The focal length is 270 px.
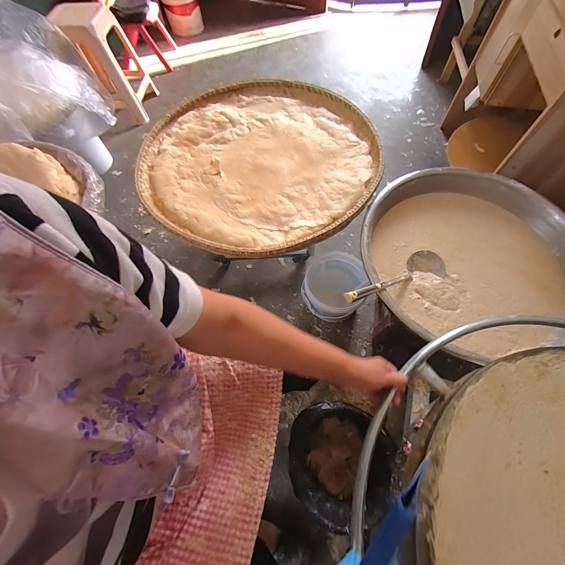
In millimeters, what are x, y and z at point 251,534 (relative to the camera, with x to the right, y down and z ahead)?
(-49, 418, 458)

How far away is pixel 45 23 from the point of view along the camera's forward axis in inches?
50.16

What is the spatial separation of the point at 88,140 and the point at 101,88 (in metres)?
0.543

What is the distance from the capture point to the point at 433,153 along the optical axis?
1.375 metres

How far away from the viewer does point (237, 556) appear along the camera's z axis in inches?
17.42

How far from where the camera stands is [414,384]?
24.86 inches

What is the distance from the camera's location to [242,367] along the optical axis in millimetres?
513

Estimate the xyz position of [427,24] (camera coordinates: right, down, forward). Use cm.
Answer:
(90.7, -160.4, 158.5)

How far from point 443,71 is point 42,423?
215.7cm

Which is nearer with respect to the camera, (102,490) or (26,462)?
(26,462)

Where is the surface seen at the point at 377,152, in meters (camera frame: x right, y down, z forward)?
(0.314, -0.425, 0.849)

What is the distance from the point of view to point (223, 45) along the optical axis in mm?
1988

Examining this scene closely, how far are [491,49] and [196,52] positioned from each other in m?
2.049

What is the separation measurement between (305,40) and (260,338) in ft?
8.645

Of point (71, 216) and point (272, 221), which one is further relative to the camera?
point (272, 221)

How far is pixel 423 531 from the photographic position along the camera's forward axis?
1.133 ft

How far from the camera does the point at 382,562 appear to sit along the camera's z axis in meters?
0.239

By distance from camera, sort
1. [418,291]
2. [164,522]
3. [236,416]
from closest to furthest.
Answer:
[164,522] < [236,416] < [418,291]

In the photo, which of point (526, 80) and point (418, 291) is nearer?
point (418, 291)

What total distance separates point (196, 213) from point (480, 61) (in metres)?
1.364

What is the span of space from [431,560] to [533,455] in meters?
0.201

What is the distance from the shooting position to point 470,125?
1.168 metres

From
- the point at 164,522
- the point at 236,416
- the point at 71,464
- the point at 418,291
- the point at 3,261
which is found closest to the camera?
the point at 3,261
